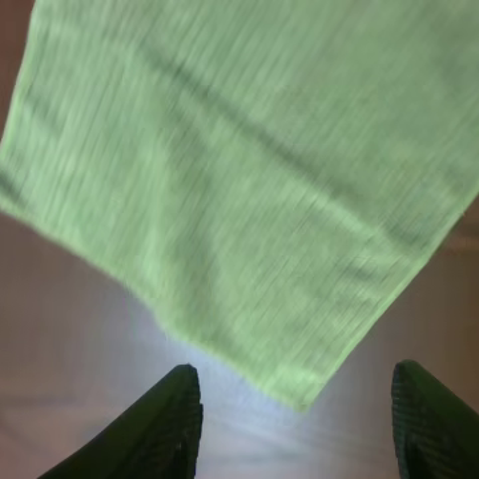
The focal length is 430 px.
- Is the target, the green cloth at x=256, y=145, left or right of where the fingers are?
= left
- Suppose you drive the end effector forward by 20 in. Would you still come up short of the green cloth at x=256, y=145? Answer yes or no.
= No.
